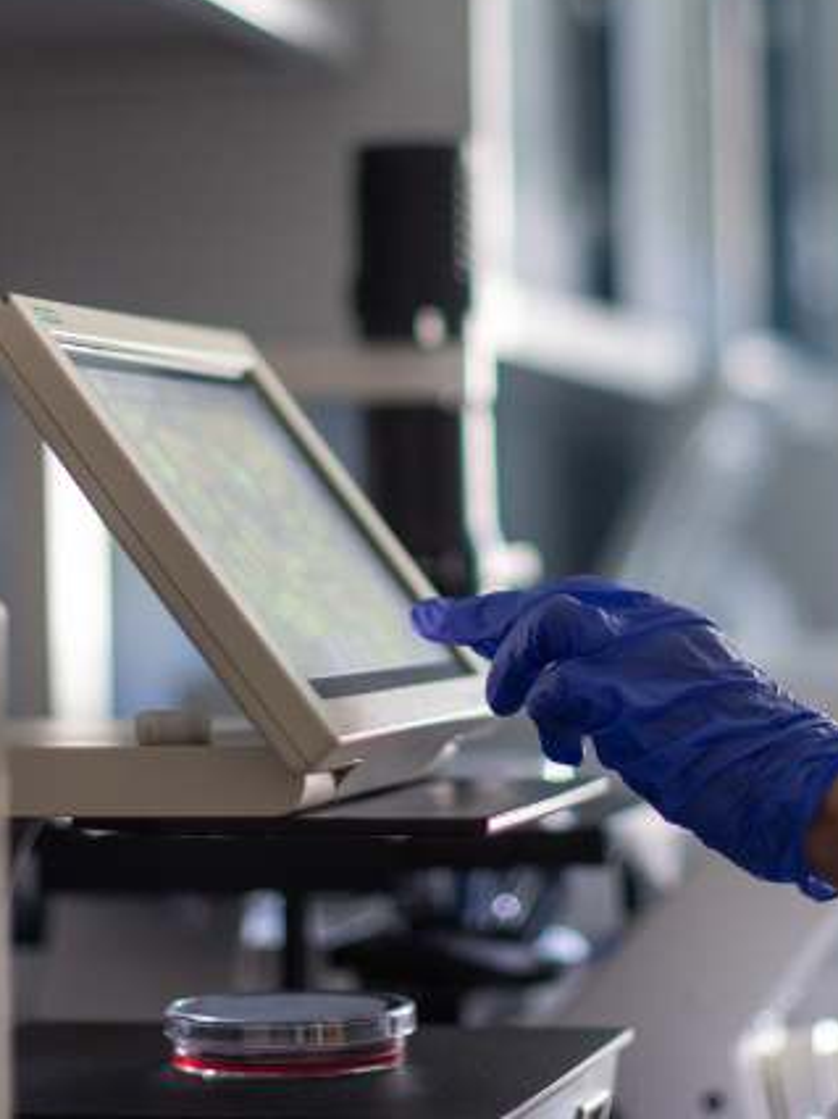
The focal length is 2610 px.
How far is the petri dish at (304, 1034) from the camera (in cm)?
116.9
